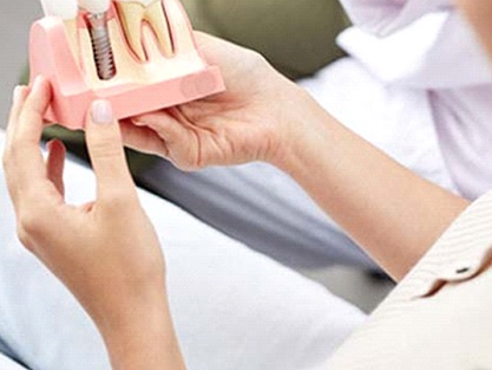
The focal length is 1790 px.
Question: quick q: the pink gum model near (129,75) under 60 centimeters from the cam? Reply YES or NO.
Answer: NO

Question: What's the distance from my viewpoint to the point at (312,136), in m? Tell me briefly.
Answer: The camera sees the point at (312,136) at a depth of 1.031 meters.

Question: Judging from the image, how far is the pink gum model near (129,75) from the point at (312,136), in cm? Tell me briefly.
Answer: From the pink gum model near (129,75) to the point at (312,136) it is 11.7 centimeters.

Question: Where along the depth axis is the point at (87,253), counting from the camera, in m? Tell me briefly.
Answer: The distance between the lens and the point at (87,253) is 0.898 meters.

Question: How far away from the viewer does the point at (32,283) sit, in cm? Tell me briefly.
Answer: The camera sees the point at (32,283) at a depth of 110.7 centimeters.

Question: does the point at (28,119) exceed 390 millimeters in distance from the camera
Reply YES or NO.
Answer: YES

